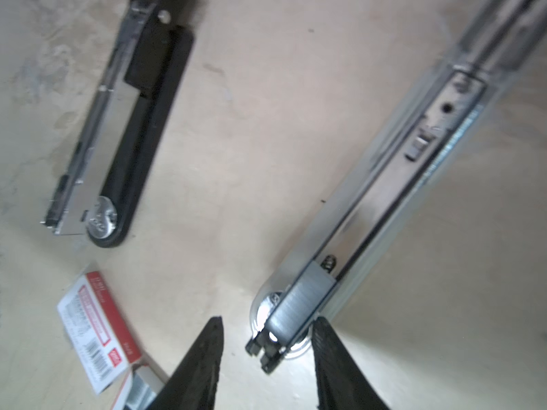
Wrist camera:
Input: Depth estimate for pixel (x=345, y=62), please. Use centimeters. Digits only.
Output: 12.2
Input: Depth estimate for pixel (x=386, y=225), please. Use centimeters. Digits only.
Output: 9.6
Input: Depth estimate for pixel (x=427, y=42), please. Use centimeters. Digits only.
Output: 11.1
Input: Depth estimate for pixel (x=291, y=396), please. Use centimeters. Digits only.
Output: 12.8
